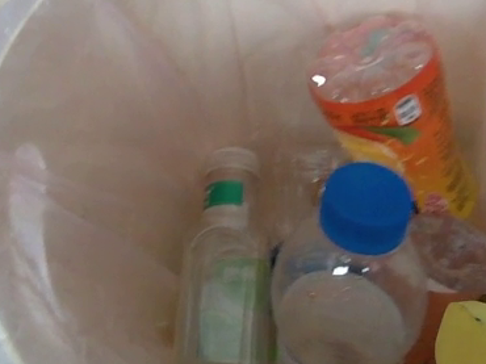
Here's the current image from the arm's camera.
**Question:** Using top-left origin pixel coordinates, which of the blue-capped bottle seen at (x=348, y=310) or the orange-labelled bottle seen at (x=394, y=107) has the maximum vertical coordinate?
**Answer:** the blue-capped bottle

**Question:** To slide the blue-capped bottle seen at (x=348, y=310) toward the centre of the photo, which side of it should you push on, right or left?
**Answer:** right

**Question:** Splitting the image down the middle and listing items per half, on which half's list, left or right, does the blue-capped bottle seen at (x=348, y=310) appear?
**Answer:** right

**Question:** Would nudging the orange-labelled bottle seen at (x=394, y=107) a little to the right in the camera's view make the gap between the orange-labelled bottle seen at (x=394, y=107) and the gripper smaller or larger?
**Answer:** larger

